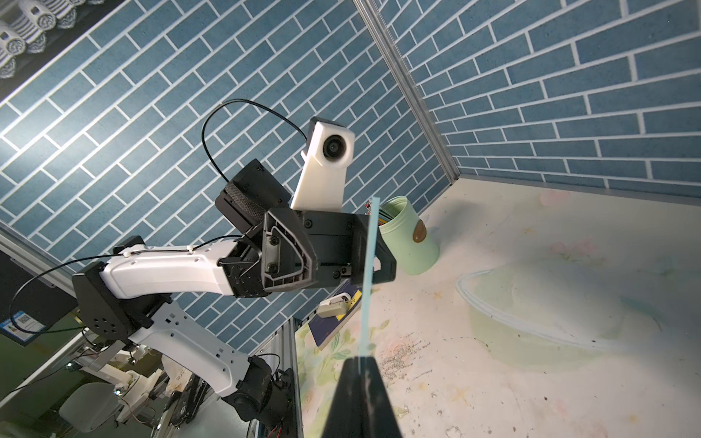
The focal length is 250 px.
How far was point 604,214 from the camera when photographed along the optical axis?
42.6 centimetres

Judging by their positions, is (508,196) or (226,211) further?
(508,196)

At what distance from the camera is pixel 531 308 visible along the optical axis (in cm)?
39.3

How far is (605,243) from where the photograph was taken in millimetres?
393

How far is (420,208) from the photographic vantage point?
888 millimetres

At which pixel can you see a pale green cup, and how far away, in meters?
(410, 242), 0.565 meters

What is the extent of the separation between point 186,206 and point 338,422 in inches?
29.28

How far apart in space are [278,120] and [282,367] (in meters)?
0.628

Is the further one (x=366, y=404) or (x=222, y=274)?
(x=222, y=274)

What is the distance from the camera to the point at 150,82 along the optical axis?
0.570 m

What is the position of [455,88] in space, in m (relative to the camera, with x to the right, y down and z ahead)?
(0.256, -0.328, 0.625)

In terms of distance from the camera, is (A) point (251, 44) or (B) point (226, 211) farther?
(A) point (251, 44)

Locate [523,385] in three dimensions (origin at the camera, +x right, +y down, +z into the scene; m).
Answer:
(0.228, 0.199, 0.330)

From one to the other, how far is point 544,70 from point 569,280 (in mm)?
337

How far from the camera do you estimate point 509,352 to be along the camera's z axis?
1.207 feet

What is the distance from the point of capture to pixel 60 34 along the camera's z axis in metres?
0.507

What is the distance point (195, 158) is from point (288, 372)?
56.5 centimetres

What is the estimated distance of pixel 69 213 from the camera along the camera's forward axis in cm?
58.6
